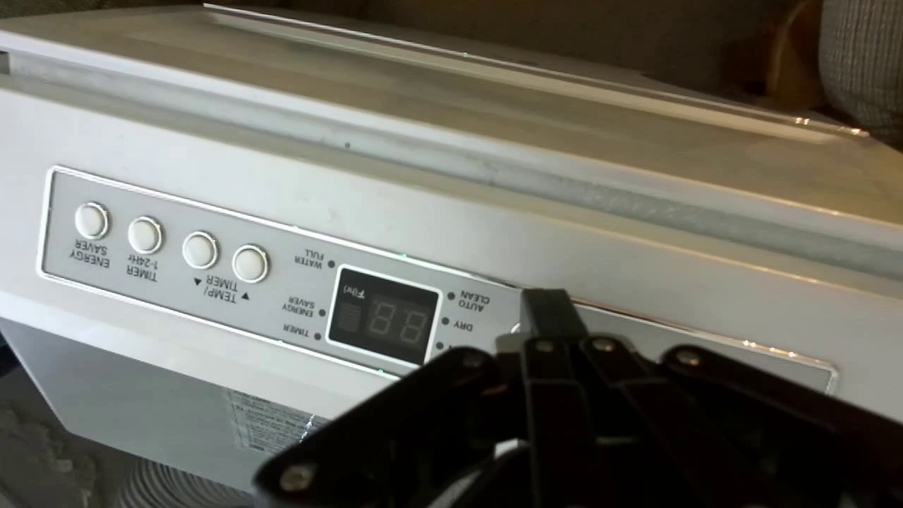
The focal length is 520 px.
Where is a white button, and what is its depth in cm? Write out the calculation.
Position in the image: (92, 221)
Opposite edges: (91, 202), (91, 238)
Span in pixels = 238 - 202 = 36 px
Real span ≈ 1.5 cm
Depth = focal length · real span / span in pixels = 520 · 1.5 / 36 = 21.7 cm
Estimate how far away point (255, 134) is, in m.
0.213
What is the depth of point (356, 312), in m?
0.203
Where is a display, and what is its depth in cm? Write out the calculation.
Position in the image: (384, 309)
Opposite edges: (333, 304), (433, 329)
Span in pixels = √((433 - 333)² + (329 - 304)²) = 103 px
Real span ≈ 4.1 cm
Depth = focal length · real span / span in pixels = 520 · 4.1 / 103 = 20.7 cm
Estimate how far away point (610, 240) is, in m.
0.185
